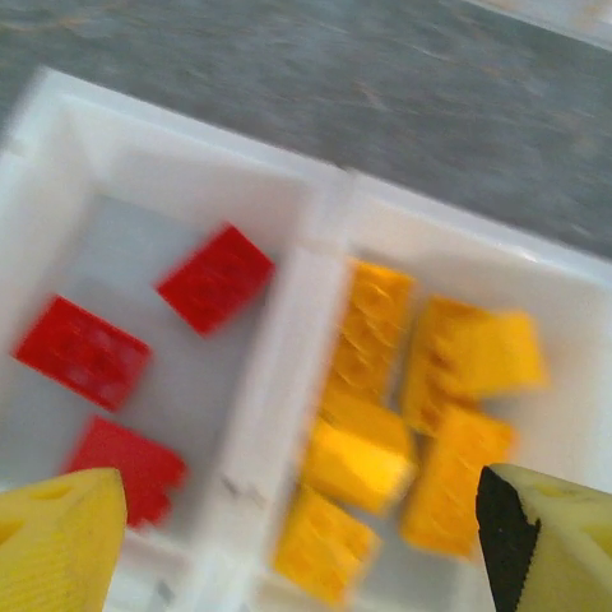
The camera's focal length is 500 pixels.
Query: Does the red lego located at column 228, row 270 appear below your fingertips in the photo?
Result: no
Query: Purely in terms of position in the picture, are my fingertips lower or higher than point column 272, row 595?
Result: higher
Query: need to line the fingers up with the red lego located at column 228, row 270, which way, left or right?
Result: left
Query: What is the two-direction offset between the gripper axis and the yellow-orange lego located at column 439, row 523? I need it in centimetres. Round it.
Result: 6 cm to the right and 11 cm down
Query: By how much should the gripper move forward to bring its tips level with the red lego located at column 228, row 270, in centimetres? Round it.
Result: ~14 cm
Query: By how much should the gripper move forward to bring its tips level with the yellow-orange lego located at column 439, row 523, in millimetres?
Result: ~87 mm
